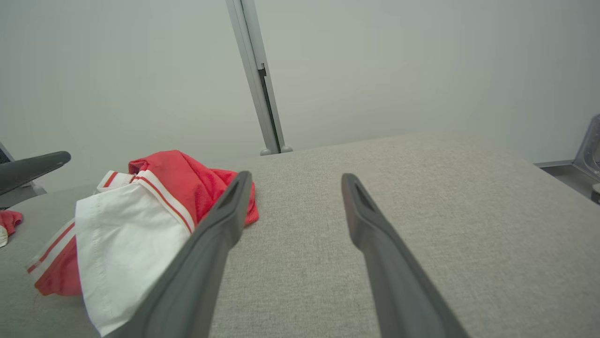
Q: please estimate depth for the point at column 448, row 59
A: Depth: 593 mm.
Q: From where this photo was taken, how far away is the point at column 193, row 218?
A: Estimated at 241 mm.
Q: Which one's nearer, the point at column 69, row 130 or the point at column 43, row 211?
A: The point at column 43, row 211, it seems.
